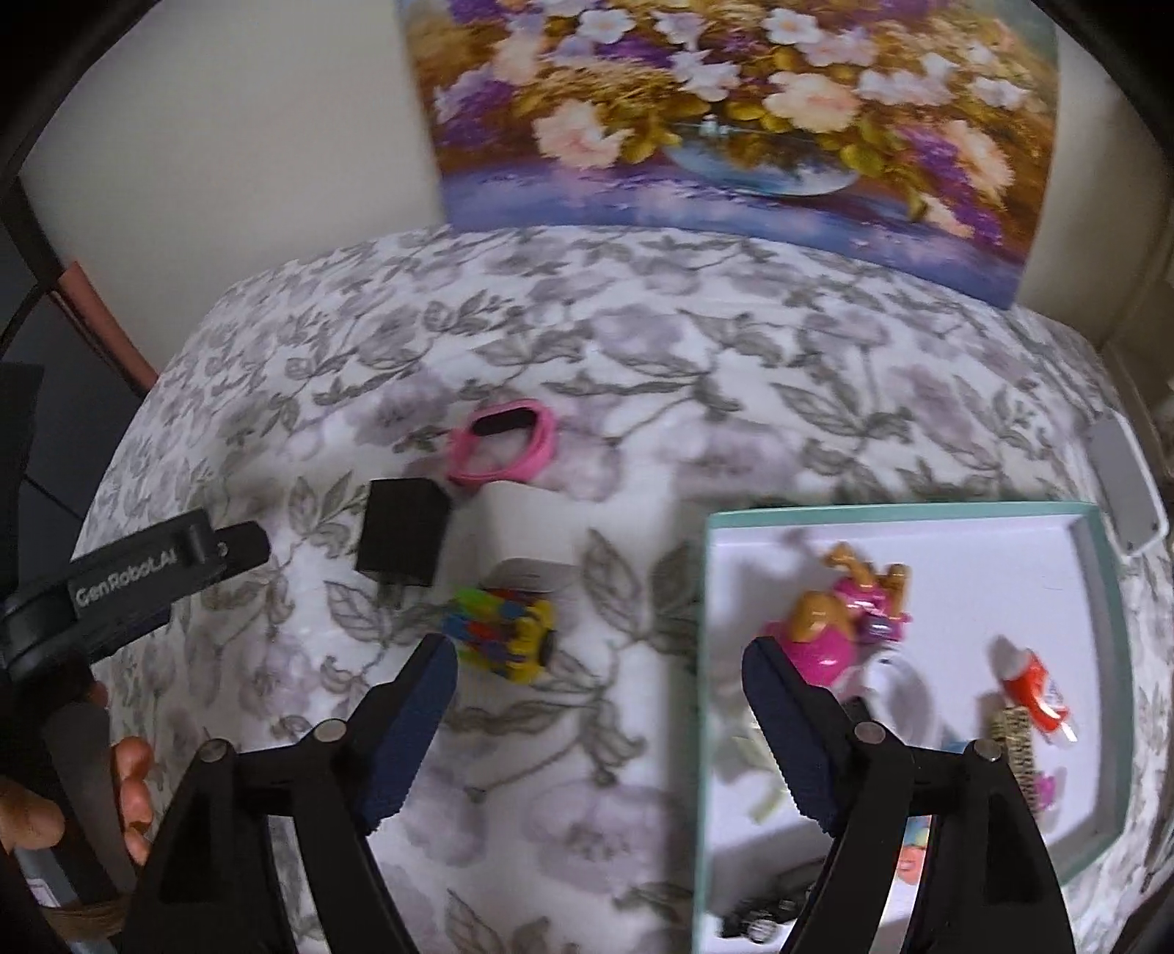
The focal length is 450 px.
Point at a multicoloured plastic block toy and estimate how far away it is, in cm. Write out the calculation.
Location: (503, 630)
Opposite edges: (445, 617), (553, 647)
Size in the image = √((553 − 445)² + (647 − 617)²) = 112 px
Actual size ≈ 4.7 cm
Depth = focal length × actual size ÷ size in the image = 450 × 4.7 ÷ 112 = 18.9 cm
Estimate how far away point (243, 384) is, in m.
0.343
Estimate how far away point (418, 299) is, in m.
0.345
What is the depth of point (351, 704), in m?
0.198
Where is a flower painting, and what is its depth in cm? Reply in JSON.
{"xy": [866, 173], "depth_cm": 24.1}
